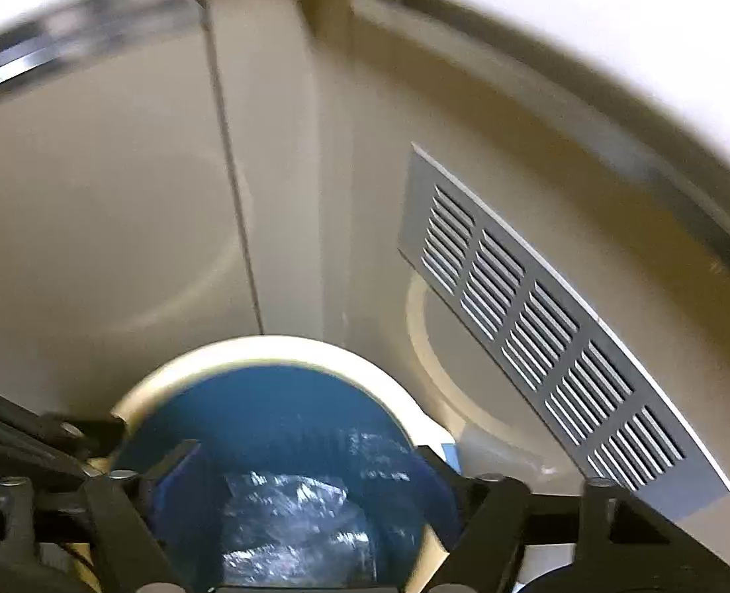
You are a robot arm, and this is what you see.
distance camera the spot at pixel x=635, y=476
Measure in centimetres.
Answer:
19.8 centimetres
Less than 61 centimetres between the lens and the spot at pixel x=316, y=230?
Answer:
yes
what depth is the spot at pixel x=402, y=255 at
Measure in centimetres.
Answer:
32.8 centimetres
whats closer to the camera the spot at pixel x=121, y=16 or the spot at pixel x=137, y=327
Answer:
the spot at pixel x=121, y=16
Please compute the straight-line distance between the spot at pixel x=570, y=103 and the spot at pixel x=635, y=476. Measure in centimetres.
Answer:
16.6 centimetres
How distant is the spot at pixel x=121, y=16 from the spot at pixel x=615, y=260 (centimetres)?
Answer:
26.9 centimetres
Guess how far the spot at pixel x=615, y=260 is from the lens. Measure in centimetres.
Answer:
17.6 centimetres
